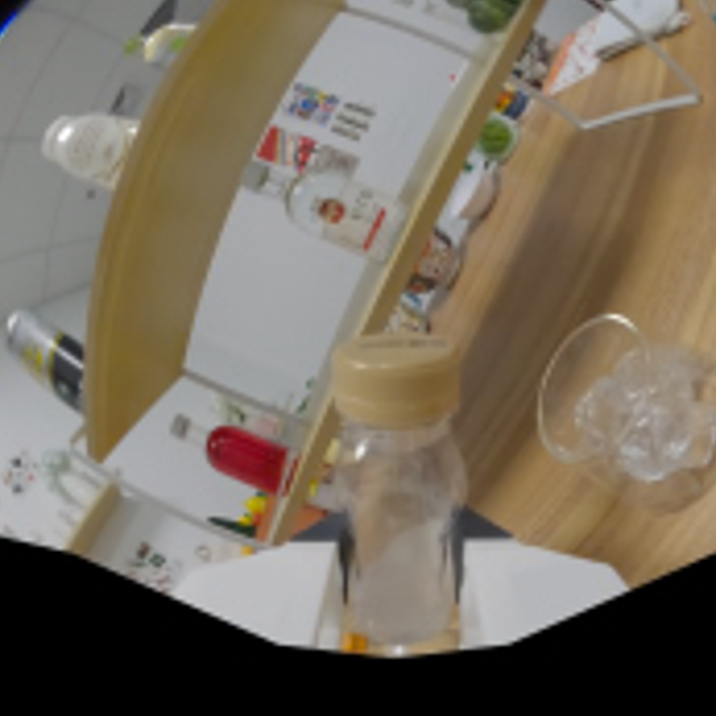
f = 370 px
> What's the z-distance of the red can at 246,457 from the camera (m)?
0.241
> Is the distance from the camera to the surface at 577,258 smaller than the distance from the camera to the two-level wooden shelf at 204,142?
no
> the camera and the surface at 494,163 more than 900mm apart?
no
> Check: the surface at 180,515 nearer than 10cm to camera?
no
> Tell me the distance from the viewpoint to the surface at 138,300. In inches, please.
9.3
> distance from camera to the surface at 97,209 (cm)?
166.8
